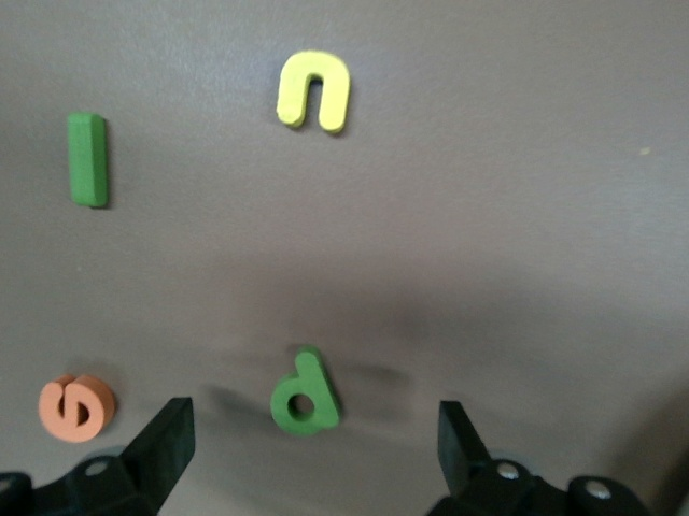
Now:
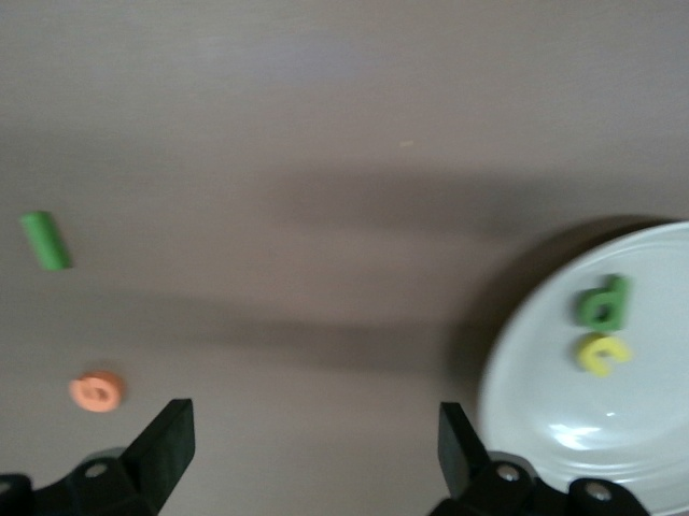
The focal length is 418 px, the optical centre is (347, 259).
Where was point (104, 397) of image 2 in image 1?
[85, 419]
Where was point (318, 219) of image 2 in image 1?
[489, 225]
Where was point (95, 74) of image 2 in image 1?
out of view
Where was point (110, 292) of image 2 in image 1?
[151, 260]
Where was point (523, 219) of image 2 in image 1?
out of view
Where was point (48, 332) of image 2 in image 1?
[37, 299]
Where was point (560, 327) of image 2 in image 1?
out of view
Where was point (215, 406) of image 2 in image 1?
[245, 472]
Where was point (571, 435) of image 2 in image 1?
out of view
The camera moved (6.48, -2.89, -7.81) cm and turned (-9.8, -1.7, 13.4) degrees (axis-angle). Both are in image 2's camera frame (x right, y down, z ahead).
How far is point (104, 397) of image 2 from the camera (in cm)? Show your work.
Match in image 1: (85, 419)
Lens distortion: small
With the camera's turn undone = (85, 419) rotated by (9.8, 1.7, -13.4) degrees = (149, 390)
Disparity in x = 149 - 104 = 45 px
Pixels from centre = 149 - 347 = -198 px
Depth = (focal length * move right - pixels from centre * move ahead) / disparity = (418 * 6.48 - (-198) * (-7.81)) / 45 = (2708.64 - 1546.38) / 45 = 1162.26 / 45 = 25.8 cm
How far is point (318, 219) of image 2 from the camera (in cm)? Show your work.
Match in image 1: (489, 225)
Lens distortion: small
With the camera's turn undone = (489, 225) rotated by (9.8, 1.7, -13.4) degrees = (487, 116)
Disparity in x = 487 - 318 = 169 px
Pixels from centre = 487 - 347 = 140 px
Depth = (focal length * move right - pixels from centre * move ahead) / disparity = (418 * 6.48 - 140 * (-7.81)) / 169 = (2708.64 - (-1093.4)) / 169 = 3802.04 / 169 = 22.5 cm
